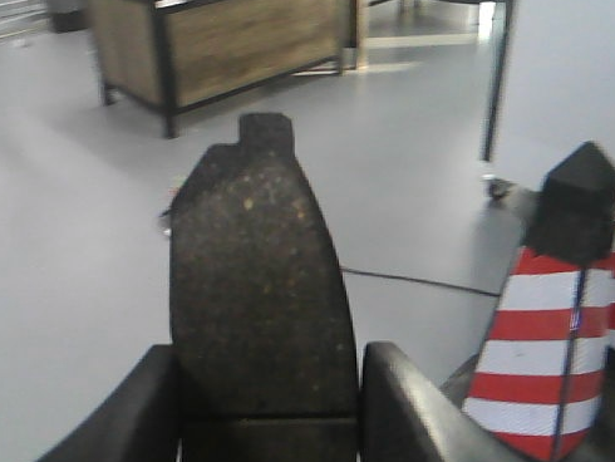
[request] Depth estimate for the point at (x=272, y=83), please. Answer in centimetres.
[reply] 329.2 cm.
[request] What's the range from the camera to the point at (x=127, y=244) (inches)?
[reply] 79.6 in.
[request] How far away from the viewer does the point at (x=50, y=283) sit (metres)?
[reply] 1.857 m.
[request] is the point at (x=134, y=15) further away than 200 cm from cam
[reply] Yep.
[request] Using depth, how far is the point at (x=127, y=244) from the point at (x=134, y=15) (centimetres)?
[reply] 110.4 cm.
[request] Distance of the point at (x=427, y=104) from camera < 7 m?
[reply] Yep.
